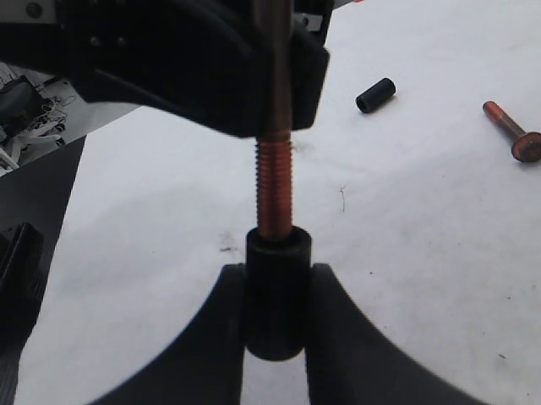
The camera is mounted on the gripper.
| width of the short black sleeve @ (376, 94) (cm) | 1.9 |
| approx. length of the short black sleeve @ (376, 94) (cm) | 3.7 |
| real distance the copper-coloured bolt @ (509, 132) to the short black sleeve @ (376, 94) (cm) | 11.6 |
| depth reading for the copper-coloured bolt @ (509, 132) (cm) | 29.2 |
